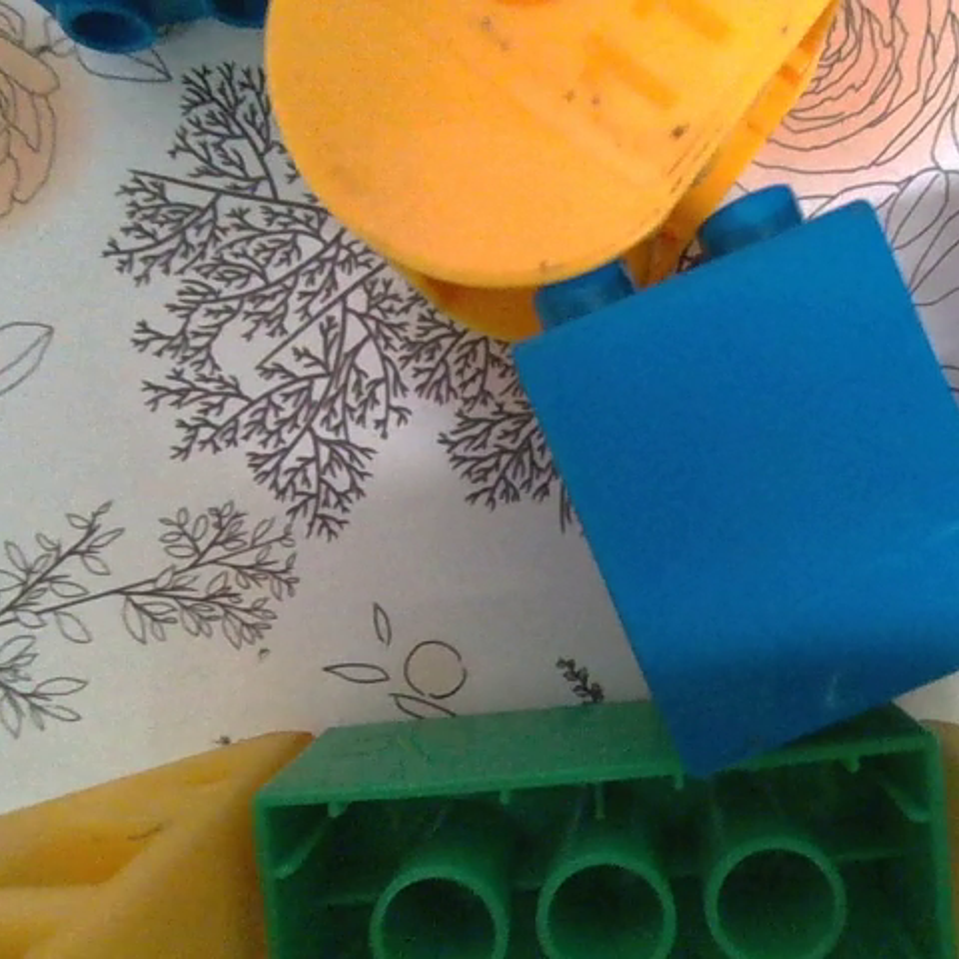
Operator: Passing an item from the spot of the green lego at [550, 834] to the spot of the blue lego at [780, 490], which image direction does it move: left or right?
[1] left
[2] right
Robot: [2]
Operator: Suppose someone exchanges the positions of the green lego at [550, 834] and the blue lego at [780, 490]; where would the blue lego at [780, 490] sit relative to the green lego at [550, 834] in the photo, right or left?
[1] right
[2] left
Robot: [2]
